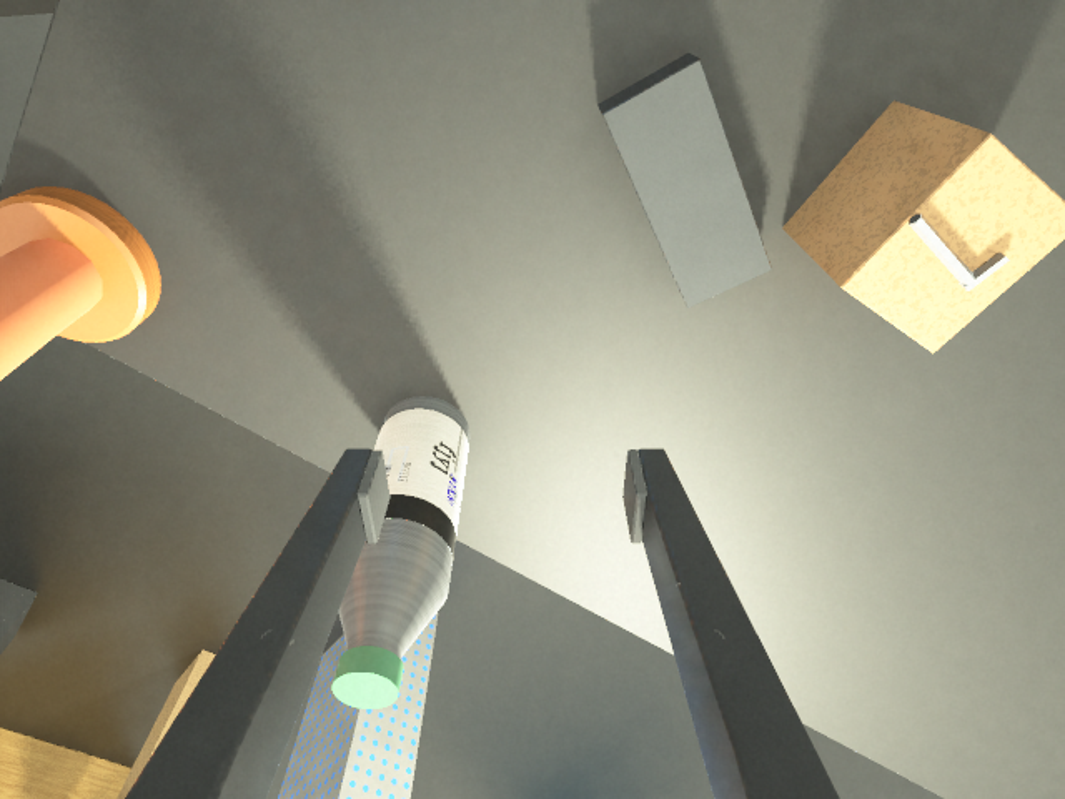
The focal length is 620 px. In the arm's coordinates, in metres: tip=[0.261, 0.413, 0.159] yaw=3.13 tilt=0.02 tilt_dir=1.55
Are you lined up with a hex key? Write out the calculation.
Hex key: at (952, 257)
Where the gripper would land: (521, 188)
Error right in the image ≈ 0.193 m
Error up in the image ≈ -0.007 m
Image right, in the arm's axes = (cos(yaw), sin(yaw)) = (cos(3.13), sin(3.13)) = (-1.000, 0.012)
Image up, in the arm's axes = (-sin(yaw), cos(yaw)) = (-0.012, -1.000)
Move = error right × image right + error up × image up = 0.193 × (-1.000, 0.012) + (-0.007) × (-0.012, -1.000) = (-0.193, 0.009) m
New position = tip + move = (0.261, 0.413) + (-0.193, 0.009) = (0.068, 0.422) m
Length of the move = √((-0.193)² + 0.009²) = 0.193 m
Lined up (within 0.02 m)? 0.193 ≥ 0.02, so no
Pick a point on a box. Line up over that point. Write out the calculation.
Box: at (952, 200)
Where the gripper would land: (521, 188)
Error right in the image ≈ 0.187 m
Error up in the image ≈ 0.017 m
Image right, in the arm's axes = (cos(yaw), sin(yaw)) = (cos(3.13), sin(3.13)) = (-1.000, 0.012)
Image up, in the arm's axes = (-sin(yaw), cos(yaw)) = (-0.012, -1.000)
Move = error right × image right + error up × image up = 0.187 × (-1.000, 0.012) + 0.017 × (-0.012, -1.000) = (-0.187, -0.015) m
New position = tip + move = (0.261, 0.413) + (-0.187, -0.015) = (0.074, 0.398) m
Length of the move = √((-0.187)² + (-0.015)²) = 0.188 m
Lined up already (within 0.02 m)? 0.188 ≥ 0.02, so no
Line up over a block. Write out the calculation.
Block: at (688, 178)
Where the gripper would land: (521, 188)
Error right in the image ≈ 0.086 m
Error up in the image ≈ 0.012 m
Image right, in the arm's axes = (cos(yaw), sin(yaw)) = (cos(3.13), sin(3.13)) = (-1.000, 0.012)
Image up, in the arm's axes = (-sin(yaw), cos(yaw)) = (-0.012, -1.000)
Move = error right × image right + error up × image up = 0.086 × (-1.000, 0.012) + 0.012 × (-0.012, -1.000) = (-0.086, -0.011) m
New position = tip + move = (0.261, 0.413) + (-0.086, -0.011) = (0.175, 0.402) m
Length of the move = √((-0.086)² + (-0.011)²) = 0.087 m
Lined up already (within 0.02 m)? 0.087 ≥ 0.02, so no
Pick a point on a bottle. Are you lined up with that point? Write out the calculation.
Bottle: at (405, 550)
Where the gripper would land: (521, 188)
Error right in the image ≈ -0.058 m
Error up in the image ≈ -0.143 m
Image right, in the arm's axes = (cos(yaw), sin(yaw)) = (cos(3.13), sin(3.13)) = (-1.000, 0.012)
Image up, in the arm's axes = (-sin(yaw), cos(yaw)) = (-0.012, -1.000)
Move = error right × image right + error up × image up = -0.058 × (-1.000, 0.012) + (-0.143) × (-0.012, -1.000) = (0.060, 0.142) m
New position = tip + move = (0.261, 0.413) + (0.060, 0.142) = (0.321, 0.555) m
Length of the move = √(0.060² + 0.142²) = 0.154 m
Lined up (within 0.02 m)? 0.154 ≥ 0.02, so no
